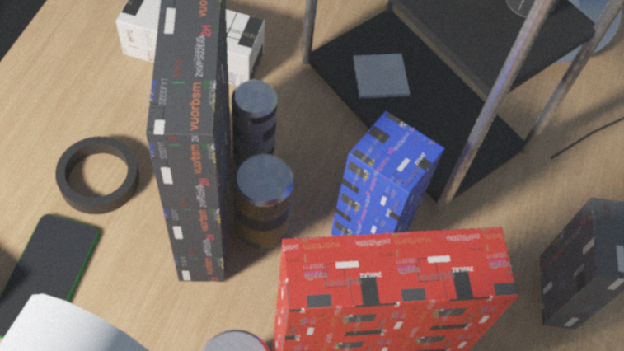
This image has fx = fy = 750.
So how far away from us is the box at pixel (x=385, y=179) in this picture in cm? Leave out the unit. 74.4
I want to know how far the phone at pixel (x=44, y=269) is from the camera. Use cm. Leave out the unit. 86.2
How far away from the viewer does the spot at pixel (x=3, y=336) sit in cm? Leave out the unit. 82.0
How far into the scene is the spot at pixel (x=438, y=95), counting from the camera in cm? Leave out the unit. 102.1
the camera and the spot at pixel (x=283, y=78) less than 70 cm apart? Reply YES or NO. NO
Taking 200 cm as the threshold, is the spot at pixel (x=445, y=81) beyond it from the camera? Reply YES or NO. NO
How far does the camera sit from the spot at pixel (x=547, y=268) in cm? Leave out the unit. 89.1
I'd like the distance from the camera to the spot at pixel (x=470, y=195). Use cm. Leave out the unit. 96.2
